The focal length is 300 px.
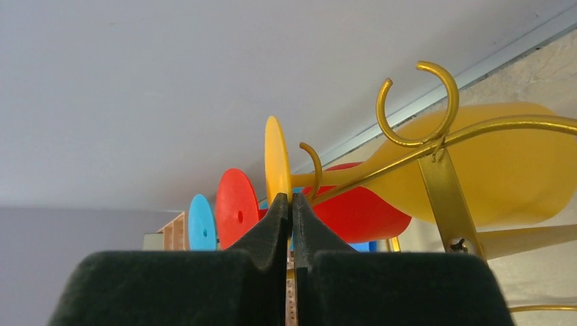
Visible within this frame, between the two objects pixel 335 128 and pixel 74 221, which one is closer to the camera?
pixel 335 128

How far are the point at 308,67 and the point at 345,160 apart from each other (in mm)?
280

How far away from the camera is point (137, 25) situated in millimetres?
275

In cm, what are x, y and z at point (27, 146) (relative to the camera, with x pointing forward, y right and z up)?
(45.0, -41.1, 3.3)

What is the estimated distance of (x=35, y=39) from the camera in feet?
0.898

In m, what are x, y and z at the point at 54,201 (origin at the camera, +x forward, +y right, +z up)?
(0.708, -0.582, -0.081)

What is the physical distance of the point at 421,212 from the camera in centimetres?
15.6

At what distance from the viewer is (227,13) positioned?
281 mm

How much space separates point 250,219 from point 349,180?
7.9cm

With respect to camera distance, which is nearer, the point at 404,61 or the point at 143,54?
the point at 143,54

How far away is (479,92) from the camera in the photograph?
0.416 m

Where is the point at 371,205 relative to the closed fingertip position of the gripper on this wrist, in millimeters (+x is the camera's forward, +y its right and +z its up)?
(120, 72, -19)

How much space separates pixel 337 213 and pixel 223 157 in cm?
38.8

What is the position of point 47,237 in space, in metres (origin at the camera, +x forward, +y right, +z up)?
(0.755, -0.639, -0.180)

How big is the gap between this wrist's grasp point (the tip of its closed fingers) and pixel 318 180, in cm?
1.8

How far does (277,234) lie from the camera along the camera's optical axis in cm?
9.1

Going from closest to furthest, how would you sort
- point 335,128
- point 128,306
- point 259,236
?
point 128,306, point 259,236, point 335,128

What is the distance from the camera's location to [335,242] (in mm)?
85

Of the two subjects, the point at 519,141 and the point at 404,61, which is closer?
the point at 519,141

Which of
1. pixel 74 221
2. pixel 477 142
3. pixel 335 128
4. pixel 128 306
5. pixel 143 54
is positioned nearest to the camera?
pixel 128 306

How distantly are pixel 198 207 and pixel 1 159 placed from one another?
1.454ft

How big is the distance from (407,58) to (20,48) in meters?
0.430

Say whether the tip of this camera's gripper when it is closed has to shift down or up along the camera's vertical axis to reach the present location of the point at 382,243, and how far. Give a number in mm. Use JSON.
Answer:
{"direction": "down", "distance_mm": 117}

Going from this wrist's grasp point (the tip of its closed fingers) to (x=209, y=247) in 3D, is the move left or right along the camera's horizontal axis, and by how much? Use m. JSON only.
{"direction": "left", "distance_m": 0.077}

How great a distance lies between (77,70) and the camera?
12.48 inches

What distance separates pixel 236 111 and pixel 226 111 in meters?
0.015

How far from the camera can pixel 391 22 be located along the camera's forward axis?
326 millimetres
